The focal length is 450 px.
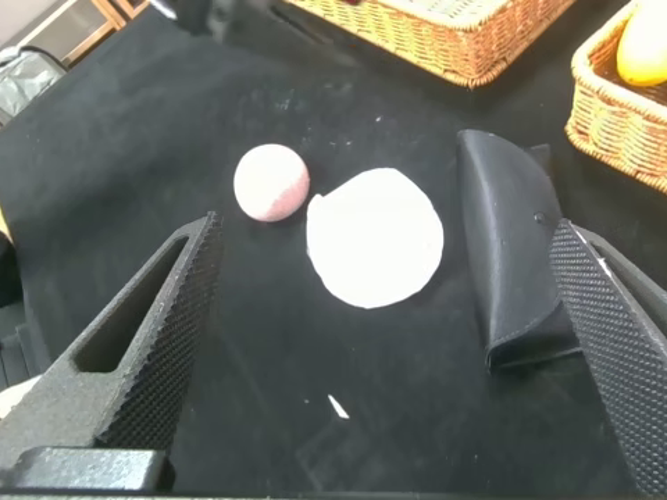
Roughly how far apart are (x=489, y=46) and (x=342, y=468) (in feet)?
1.161

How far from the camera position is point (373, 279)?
336 mm

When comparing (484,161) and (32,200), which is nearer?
(484,161)

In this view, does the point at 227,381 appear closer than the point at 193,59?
Yes

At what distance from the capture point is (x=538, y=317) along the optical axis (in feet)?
0.868

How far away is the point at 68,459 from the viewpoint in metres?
0.065

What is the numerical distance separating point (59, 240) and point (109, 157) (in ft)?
0.387

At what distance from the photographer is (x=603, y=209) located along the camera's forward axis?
1.022 feet

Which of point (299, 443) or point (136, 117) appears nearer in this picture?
point (299, 443)

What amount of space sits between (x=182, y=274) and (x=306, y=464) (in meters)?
0.245

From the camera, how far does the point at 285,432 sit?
1.052 feet

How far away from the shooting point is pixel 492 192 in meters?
0.310

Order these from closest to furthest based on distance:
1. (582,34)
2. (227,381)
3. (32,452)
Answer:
(32,452)
(227,381)
(582,34)

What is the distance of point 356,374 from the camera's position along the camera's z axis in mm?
322

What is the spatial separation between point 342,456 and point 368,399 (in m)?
0.041

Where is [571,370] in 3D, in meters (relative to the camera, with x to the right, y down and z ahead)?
(0.148, 0.075, 0.271)

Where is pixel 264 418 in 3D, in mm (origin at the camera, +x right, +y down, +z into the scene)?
(-50, 124, 331)

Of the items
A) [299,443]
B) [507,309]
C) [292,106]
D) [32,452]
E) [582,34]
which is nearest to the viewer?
[32,452]

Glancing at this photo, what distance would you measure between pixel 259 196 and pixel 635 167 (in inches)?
11.34

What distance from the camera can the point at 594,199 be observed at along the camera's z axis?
0.317 meters

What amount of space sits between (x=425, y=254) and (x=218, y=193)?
233 mm

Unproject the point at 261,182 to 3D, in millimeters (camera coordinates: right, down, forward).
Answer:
(-61, -58, 390)

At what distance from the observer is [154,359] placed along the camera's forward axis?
0.287 feet
